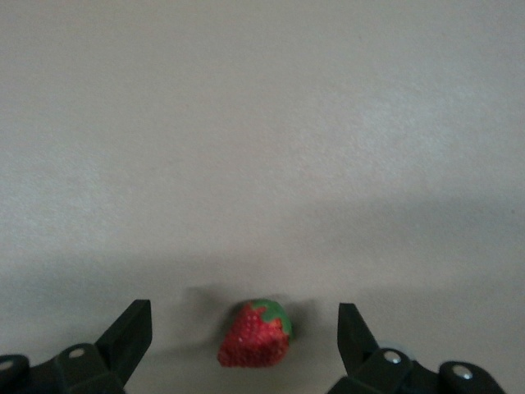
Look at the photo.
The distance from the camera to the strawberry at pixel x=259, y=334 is 15.1 centimetres.
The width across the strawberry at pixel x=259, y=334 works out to 2.9 centimetres.
